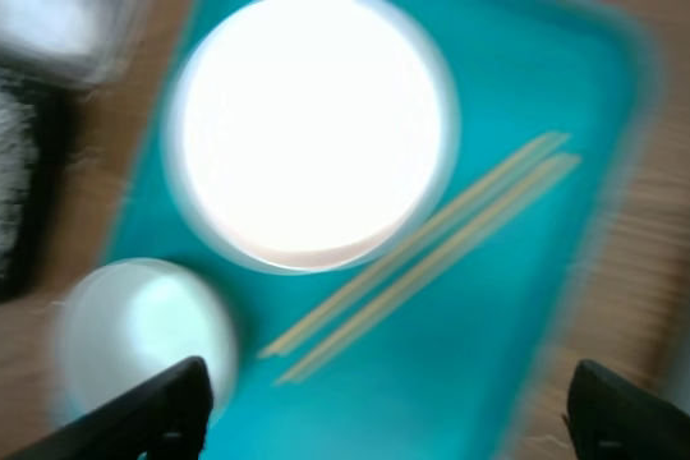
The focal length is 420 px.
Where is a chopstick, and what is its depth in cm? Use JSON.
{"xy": [555, 168], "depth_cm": 26.8}
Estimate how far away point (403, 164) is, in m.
0.278
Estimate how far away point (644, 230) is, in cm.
26.2
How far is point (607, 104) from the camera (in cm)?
26.3
